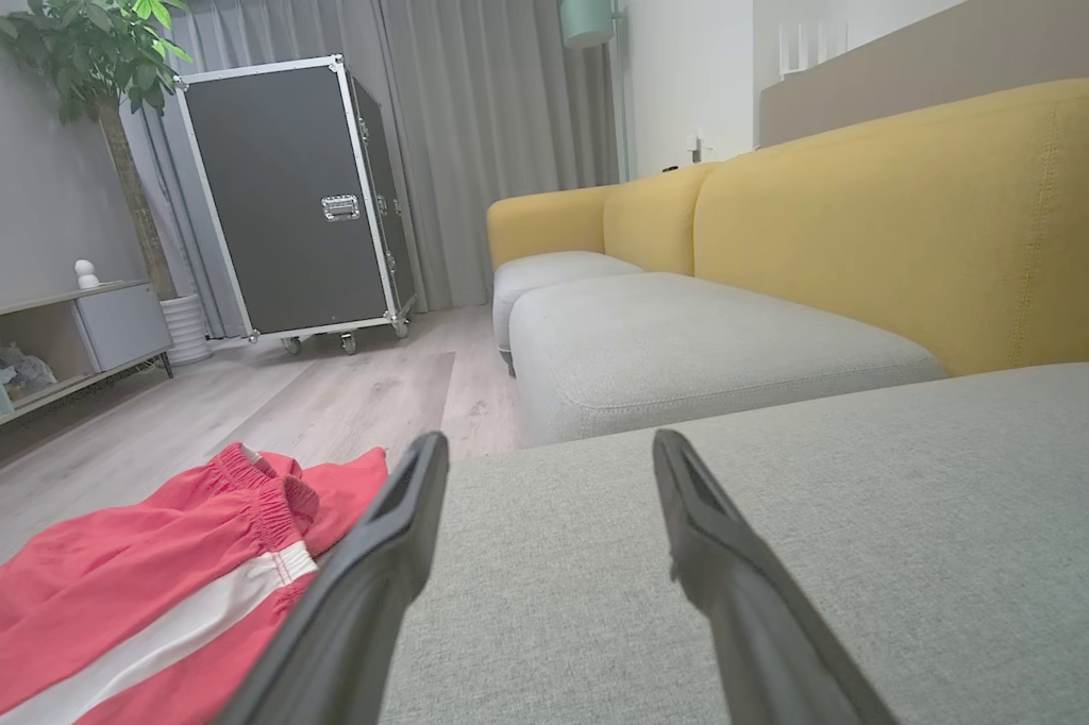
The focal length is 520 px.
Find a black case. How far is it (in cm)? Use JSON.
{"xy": [292, 202], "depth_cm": 236.5}
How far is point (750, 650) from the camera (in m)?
0.066
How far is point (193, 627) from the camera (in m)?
0.246
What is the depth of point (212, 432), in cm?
178.0
